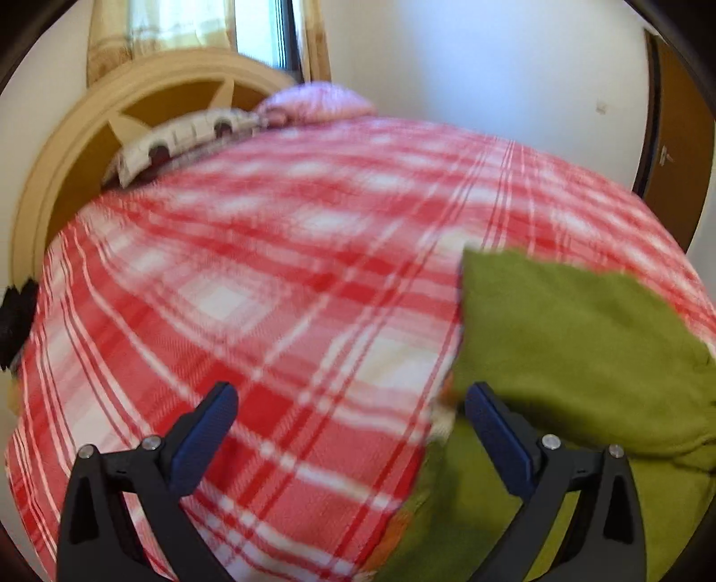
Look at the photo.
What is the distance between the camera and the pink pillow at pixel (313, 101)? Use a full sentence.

The distance between the camera and the pink pillow at pixel (313, 101) comes out to 95.4 centimetres.

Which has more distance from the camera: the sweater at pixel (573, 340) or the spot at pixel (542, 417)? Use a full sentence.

Between the sweater at pixel (573, 340) and the spot at pixel (542, 417), the one that lies farther from the camera is the sweater at pixel (573, 340).

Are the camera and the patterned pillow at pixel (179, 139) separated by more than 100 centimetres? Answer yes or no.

no

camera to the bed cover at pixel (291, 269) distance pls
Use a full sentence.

The picture puts the bed cover at pixel (291, 269) at a depth of 25.6 centimetres.

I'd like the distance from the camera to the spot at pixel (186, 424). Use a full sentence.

The distance between the lens and the spot at pixel (186, 424) is 7.3 centimetres.

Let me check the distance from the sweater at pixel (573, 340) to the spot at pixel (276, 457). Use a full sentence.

The vector from the sweater at pixel (573, 340) to the spot at pixel (276, 457) has a length of 21.1 centimetres.

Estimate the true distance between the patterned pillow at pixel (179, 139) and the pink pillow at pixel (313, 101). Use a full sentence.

Measured point to point, the patterned pillow at pixel (179, 139) and the pink pillow at pixel (313, 101) are 62.0 centimetres apart.

